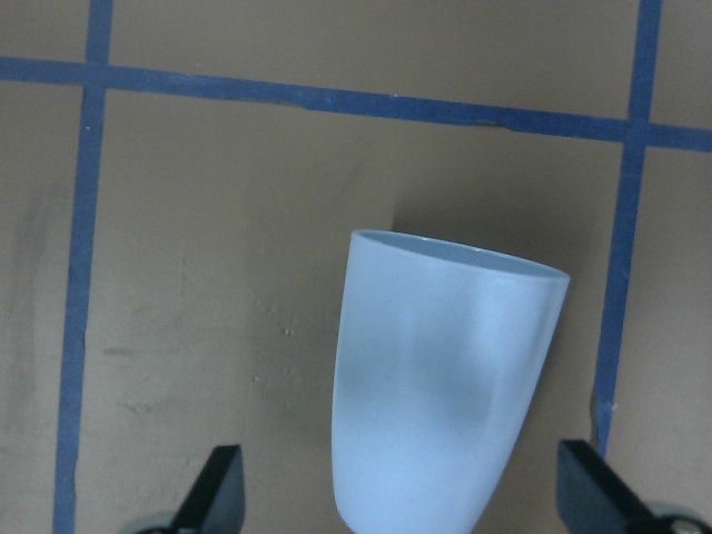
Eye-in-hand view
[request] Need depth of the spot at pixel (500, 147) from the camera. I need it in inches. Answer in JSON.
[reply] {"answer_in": 8.9}
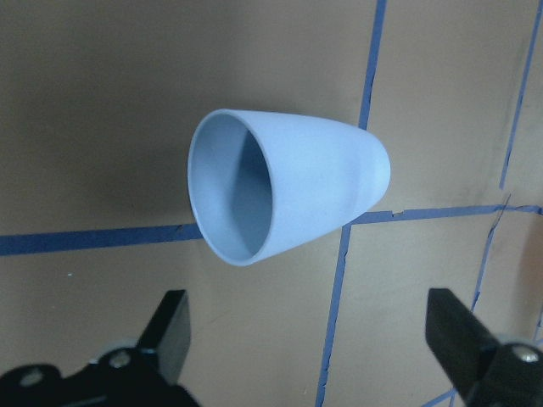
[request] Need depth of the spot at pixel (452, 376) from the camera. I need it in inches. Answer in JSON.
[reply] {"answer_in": 4.8}
